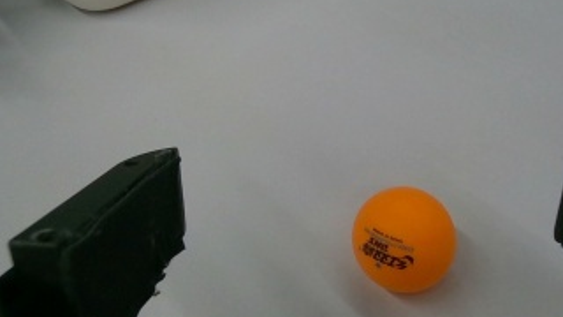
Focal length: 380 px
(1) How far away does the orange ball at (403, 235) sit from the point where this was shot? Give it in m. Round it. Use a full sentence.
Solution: In camera coordinates, the orange ball at (403, 235) has a depth of 0.13 m.
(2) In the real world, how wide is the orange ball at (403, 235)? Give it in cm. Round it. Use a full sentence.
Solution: The breadth of the orange ball at (403, 235) is about 4 cm.
